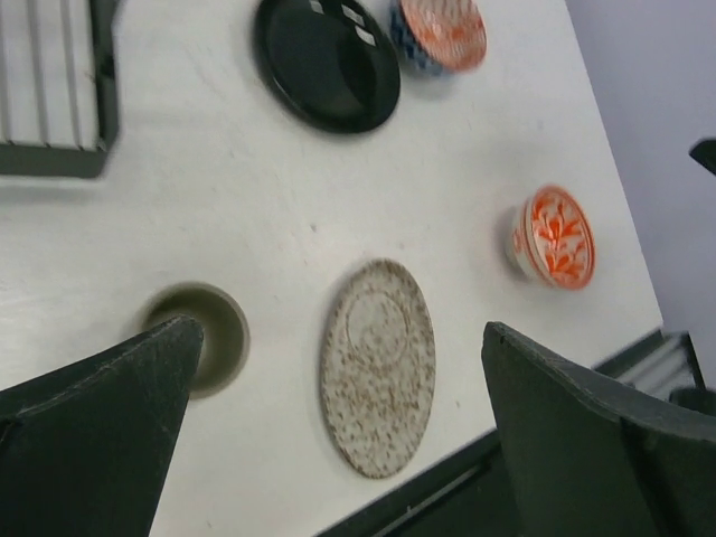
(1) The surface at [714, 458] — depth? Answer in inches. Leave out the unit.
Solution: 2.0
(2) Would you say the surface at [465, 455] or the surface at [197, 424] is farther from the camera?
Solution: surface at [465, 455]
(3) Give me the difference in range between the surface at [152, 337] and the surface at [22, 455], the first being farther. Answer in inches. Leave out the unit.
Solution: 1.9
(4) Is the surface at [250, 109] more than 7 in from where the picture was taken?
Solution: yes
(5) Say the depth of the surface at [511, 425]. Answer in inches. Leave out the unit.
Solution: 4.7
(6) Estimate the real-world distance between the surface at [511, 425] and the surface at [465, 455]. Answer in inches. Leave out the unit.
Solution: 14.1
